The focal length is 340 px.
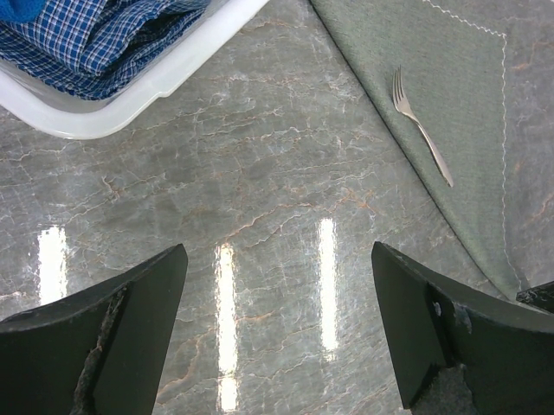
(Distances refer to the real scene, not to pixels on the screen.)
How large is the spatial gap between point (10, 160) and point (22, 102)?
109 millimetres

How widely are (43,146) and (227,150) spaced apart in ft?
0.493

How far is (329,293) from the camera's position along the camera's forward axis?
38.8 cm

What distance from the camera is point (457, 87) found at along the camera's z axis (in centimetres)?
50.3

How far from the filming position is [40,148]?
260 mm

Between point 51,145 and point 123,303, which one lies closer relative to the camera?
point 123,303

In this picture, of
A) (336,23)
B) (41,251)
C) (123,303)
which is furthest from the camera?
(336,23)

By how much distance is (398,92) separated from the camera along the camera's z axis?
1.455ft

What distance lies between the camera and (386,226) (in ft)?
1.416

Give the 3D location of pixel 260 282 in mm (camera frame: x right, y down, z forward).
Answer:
(-21, 75, 347)

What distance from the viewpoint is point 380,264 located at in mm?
137

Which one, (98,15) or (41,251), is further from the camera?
(41,251)

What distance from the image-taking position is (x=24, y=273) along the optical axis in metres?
0.254

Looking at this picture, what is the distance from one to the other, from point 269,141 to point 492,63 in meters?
0.440

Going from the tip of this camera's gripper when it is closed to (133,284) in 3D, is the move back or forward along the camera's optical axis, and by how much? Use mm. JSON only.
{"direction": "back", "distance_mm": 51}

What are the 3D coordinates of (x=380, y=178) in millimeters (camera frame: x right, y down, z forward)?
(124, -38, 428)

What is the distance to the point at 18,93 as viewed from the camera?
170 millimetres

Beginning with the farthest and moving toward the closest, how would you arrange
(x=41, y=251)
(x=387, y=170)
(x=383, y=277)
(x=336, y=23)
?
(x=387, y=170), (x=336, y=23), (x=41, y=251), (x=383, y=277)

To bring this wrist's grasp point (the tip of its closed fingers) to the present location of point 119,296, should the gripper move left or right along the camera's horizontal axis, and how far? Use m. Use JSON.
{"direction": "left", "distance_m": 0.042}

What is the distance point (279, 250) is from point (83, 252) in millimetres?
180

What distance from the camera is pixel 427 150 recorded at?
469 millimetres

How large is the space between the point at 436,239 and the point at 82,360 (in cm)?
48.2

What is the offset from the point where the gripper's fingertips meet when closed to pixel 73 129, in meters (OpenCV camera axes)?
(-0.111, -0.061, 0.032)

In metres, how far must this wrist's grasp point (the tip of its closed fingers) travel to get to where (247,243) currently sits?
0.195

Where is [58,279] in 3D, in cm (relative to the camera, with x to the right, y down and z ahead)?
(-17.6, 5.6, 26.4)

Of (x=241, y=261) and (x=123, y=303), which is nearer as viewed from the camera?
(x=123, y=303)

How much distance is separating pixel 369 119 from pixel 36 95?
13.51 inches
